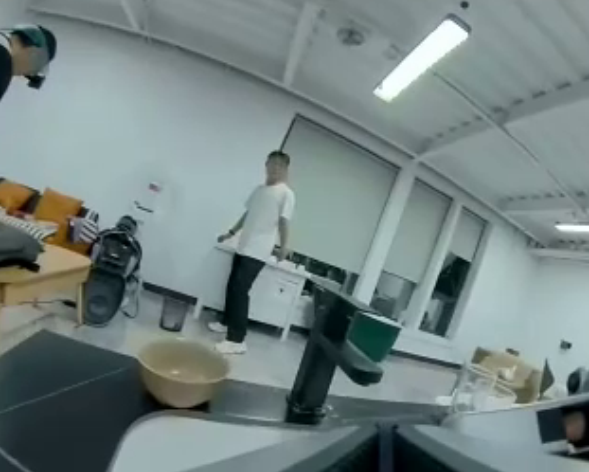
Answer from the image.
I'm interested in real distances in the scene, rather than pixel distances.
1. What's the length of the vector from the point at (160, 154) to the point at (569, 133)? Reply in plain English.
Around 4.18 m, point to point.
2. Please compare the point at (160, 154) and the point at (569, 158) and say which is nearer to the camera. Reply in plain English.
Pretty sure it's the point at (569, 158).
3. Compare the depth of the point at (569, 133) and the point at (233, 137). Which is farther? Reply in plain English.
Looks like the point at (233, 137).
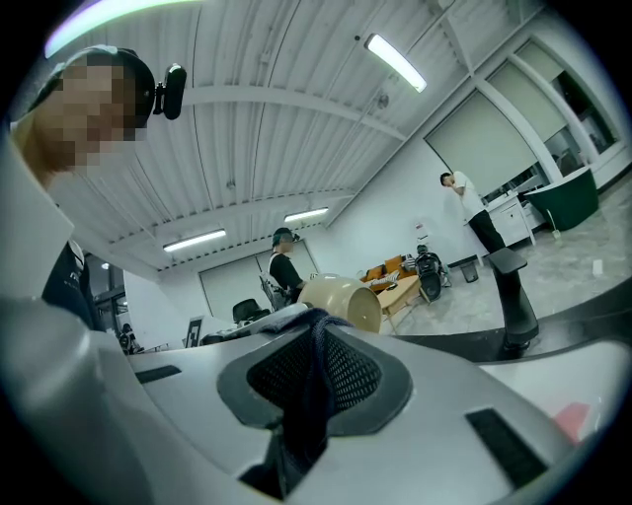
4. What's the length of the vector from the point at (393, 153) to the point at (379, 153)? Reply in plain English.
Around 0.32 m, point to point.
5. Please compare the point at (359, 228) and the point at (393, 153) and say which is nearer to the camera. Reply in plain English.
Pretty sure it's the point at (393, 153).
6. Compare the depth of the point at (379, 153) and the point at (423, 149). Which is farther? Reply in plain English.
Looks like the point at (379, 153).
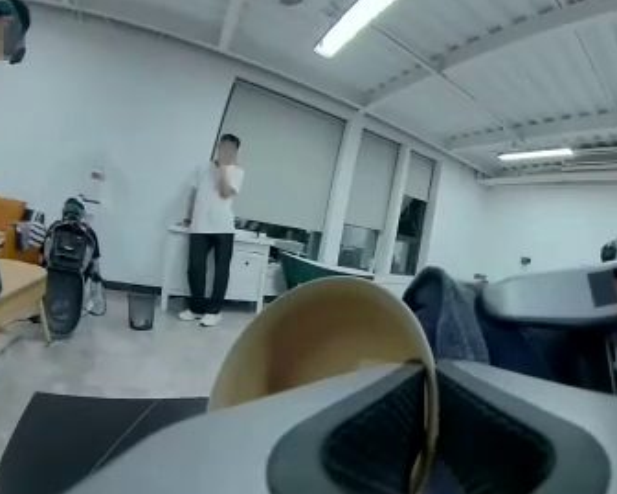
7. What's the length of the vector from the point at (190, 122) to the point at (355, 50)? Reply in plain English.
Around 1.97 m, point to point.
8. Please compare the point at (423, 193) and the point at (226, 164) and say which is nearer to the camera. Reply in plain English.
Pretty sure it's the point at (226, 164).
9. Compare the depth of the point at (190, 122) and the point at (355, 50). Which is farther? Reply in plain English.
Looks like the point at (190, 122).
